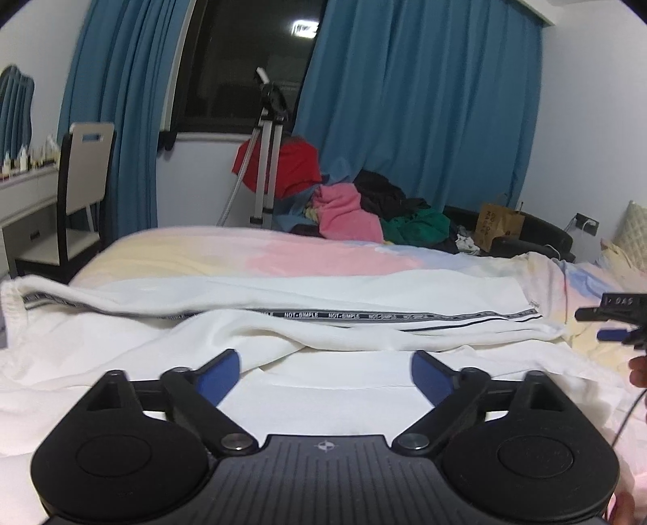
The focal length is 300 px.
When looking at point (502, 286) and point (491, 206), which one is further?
point (491, 206)

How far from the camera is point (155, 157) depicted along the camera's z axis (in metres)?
1.438

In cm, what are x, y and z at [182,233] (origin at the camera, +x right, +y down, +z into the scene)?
(-29.9, -10.4, 57.7)

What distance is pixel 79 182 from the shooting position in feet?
2.866

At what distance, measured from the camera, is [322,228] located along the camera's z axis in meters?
1.395

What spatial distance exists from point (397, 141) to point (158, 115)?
4.638 ft

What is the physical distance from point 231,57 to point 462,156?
158.1 cm

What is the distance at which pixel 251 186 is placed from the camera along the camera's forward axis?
4.585 ft

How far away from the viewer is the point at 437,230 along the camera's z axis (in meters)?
1.302

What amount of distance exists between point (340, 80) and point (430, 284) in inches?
56.90

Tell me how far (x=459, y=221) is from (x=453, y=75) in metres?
0.966

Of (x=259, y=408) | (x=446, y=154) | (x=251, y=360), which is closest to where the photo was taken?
(x=259, y=408)

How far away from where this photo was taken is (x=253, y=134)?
1.128 metres

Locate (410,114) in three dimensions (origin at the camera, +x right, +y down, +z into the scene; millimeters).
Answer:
(498, -989, 1520)

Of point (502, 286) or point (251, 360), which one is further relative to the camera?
point (502, 286)

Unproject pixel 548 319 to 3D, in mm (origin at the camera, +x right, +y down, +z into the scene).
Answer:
(485, 80, 521)

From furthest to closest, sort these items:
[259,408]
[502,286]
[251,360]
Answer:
1. [502,286]
2. [251,360]
3. [259,408]

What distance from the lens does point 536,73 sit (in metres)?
1.382

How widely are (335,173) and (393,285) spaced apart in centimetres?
129.9

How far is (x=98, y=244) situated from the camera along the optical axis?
3.861 ft

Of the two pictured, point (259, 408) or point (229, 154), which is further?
point (229, 154)

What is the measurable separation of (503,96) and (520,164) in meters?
0.501

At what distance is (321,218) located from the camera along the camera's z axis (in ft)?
4.639
